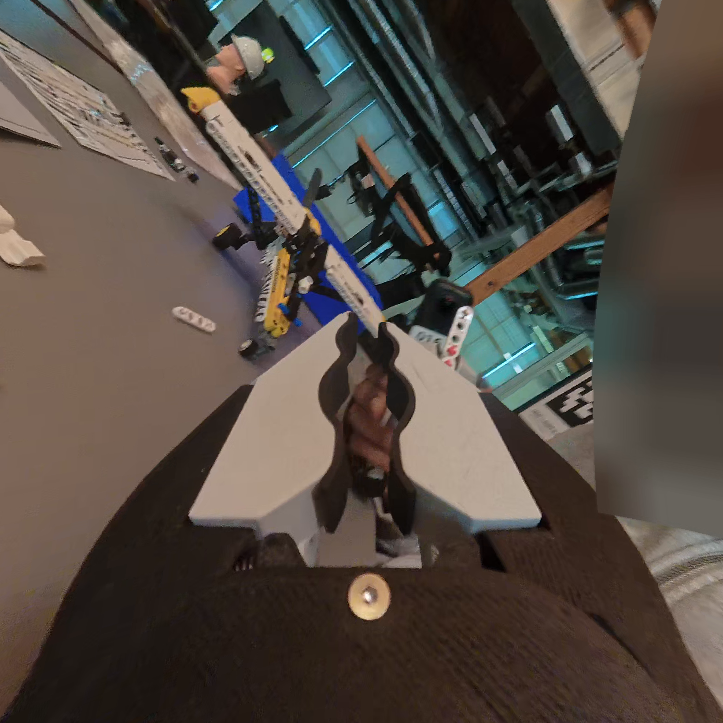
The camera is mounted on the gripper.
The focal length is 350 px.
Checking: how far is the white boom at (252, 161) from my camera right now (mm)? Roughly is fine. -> 314
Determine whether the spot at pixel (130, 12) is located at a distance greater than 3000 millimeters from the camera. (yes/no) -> no
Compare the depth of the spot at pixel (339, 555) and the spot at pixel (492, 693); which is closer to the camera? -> spot at pixel (492, 693)
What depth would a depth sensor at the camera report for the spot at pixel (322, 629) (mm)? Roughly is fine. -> 48
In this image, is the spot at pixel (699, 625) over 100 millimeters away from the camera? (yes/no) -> yes
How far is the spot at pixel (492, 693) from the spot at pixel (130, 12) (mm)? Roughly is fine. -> 2739
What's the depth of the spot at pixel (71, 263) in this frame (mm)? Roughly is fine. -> 182
